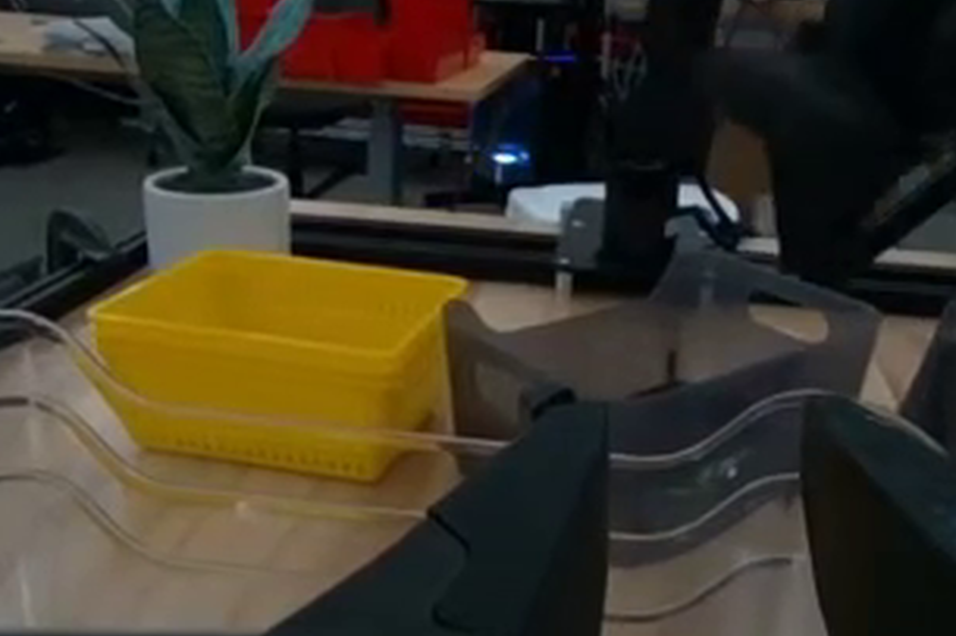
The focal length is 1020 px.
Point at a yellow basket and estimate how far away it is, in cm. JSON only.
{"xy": [293, 311], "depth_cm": 57.7}
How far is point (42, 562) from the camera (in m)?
0.411
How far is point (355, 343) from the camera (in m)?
0.571
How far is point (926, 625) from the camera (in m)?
0.075
